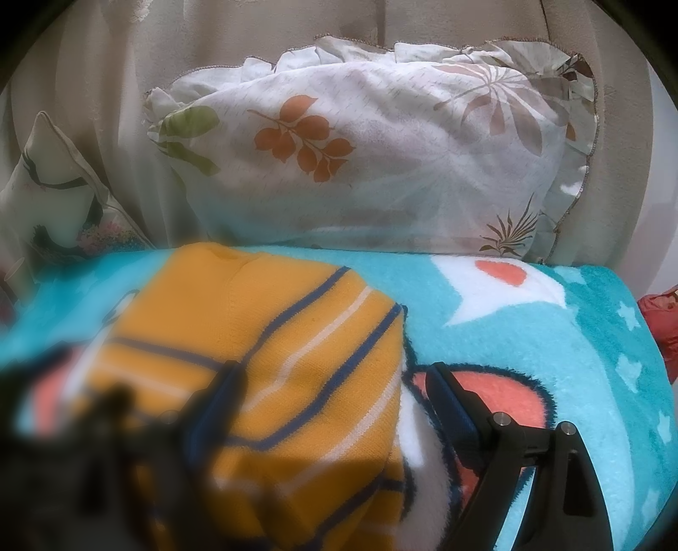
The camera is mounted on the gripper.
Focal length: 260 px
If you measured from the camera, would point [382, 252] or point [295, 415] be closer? point [295, 415]
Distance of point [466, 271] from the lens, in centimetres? ~23.5 centimetres
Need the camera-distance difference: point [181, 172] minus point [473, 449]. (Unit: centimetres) ~16.7 centimetres
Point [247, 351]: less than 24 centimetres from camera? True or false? true
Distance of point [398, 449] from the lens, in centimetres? ~10.3 centimetres
